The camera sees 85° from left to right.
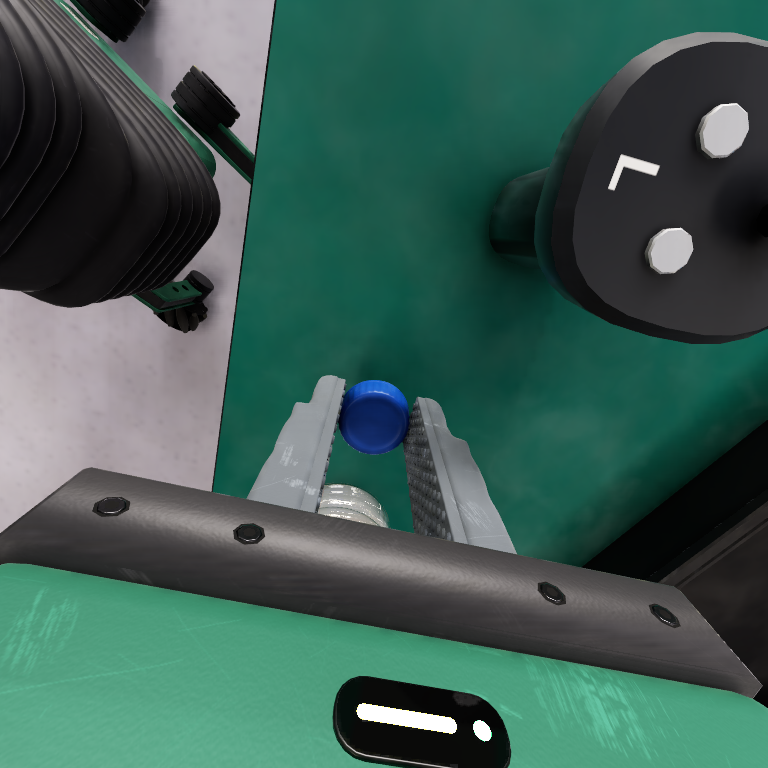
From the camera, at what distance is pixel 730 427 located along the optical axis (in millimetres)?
238

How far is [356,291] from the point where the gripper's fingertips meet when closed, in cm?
6.4

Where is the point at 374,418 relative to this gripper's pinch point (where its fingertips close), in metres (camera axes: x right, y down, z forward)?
(0.000, 0.002, -0.009)

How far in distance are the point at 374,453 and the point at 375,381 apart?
0.031 metres

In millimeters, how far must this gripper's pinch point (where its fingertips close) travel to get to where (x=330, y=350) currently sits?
51

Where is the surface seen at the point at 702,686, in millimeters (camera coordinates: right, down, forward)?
(46, 44, 60)

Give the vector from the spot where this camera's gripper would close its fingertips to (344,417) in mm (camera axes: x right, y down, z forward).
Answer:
(-13, 2, -10)

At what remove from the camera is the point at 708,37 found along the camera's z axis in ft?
0.269

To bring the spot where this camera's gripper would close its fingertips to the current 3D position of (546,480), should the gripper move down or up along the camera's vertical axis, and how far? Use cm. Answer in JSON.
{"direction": "down", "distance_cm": 4.5}

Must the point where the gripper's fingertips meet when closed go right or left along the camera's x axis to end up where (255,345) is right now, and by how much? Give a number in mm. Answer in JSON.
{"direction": "left", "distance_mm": 63}

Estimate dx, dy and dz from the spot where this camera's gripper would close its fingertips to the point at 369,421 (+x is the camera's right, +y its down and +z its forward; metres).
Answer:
(-0.002, 0.003, -0.009)

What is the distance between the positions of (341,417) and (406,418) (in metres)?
0.028

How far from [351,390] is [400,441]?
0.031 meters

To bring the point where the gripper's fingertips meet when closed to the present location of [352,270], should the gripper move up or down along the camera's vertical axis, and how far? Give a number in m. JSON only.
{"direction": "up", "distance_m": 0.069}

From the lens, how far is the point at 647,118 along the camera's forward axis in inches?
3.35

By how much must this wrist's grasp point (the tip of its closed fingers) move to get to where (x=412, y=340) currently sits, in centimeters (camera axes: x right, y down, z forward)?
(1.9, -3.5, 3.3)

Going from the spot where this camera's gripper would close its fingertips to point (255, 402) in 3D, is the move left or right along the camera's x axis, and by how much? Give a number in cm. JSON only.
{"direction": "left", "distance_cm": 6.7}

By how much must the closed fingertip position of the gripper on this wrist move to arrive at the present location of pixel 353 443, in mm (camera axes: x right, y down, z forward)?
(-9, 13, -6)

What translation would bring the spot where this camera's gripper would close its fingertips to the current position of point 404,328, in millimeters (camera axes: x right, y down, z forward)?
(15, -41, 31)

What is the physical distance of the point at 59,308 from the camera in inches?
40.33
